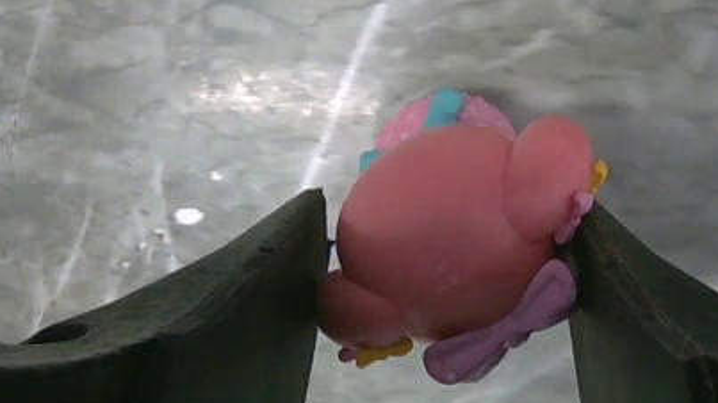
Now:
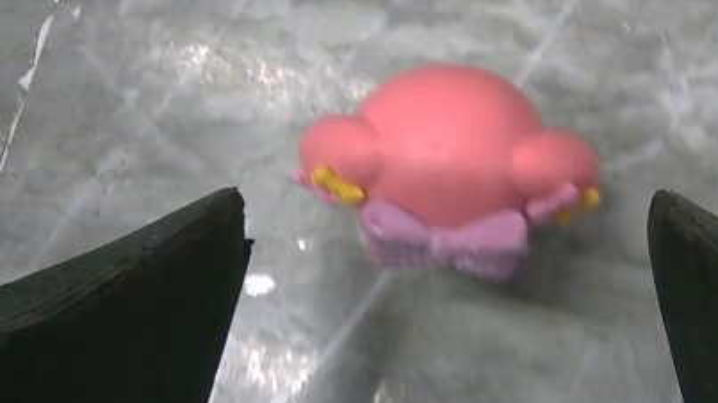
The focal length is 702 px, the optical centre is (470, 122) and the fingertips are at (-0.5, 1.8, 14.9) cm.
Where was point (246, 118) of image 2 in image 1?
[121, 62]
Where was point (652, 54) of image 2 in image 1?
out of view
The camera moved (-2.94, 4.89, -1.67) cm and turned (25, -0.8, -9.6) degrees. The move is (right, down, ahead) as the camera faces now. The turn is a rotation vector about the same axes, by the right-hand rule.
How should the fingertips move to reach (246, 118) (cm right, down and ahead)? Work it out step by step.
In image 1: (121, 62)
Lens distortion: small
Without the rotation = (121, 62) rotated by (-25, 0.8, 9.6) degrees = (108, 316)
Parallax in y = 316 - 118 = 198 px
Pixels from centre = 316 - 122 = 194 px
Depth = (focal length * move down - pixels from centre * move ahead) / parallax = (702 * 4.89 - 194 * (-1.67)) / 198 = (3432.78 - (-323.98)) / 198 = 3756.76 / 198 = 19.0 cm
Right of the camera = (x - centre x) * depth / focal length = (246 - 470) * 19.0 / 702 = -6.1 cm
Down from the camera = (y - centre y) * depth / focal length = (118 - 122) * 19.0 / 702 = -0.1 cm
From the fingertips = (right, down, depth) - fingertips = (-6.1, -0.1, 19.0) - (-0.5, 1.8, 14.9) = (-5.6, -1.9, 4.1) cm
Between the fingers? no
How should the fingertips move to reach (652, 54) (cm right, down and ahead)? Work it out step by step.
In image 1: out of view, so can't triangulate
Depth by eye: about 18.0 cm
Right of the camera = (x - centre x) * depth / focal length = (652 - 470) * 18.0 / 702 = 4.7 cm
Down from the camera = (y - centre y) * depth / focal length = (54 - 122) * 18.0 / 702 = -1.7 cm
From the fingertips = (right, down, depth) - fingertips = (4.7, -1.7, 18.0) - (-0.5, 1.8, 14.9) = (5.2, -3.5, 3.1) cm
Between the fingers? no
